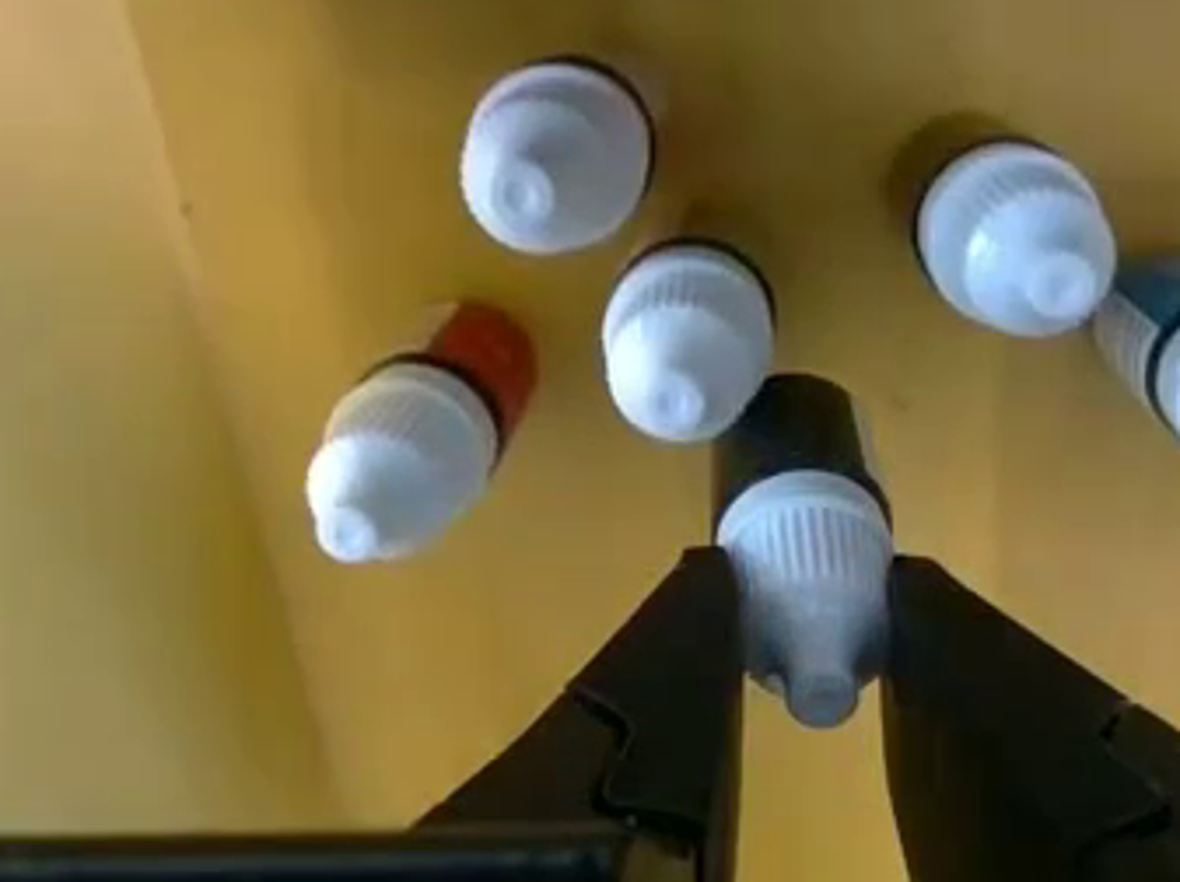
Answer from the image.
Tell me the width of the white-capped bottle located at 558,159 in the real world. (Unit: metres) 0.018 metres
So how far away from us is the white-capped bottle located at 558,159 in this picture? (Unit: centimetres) 9.9 centimetres
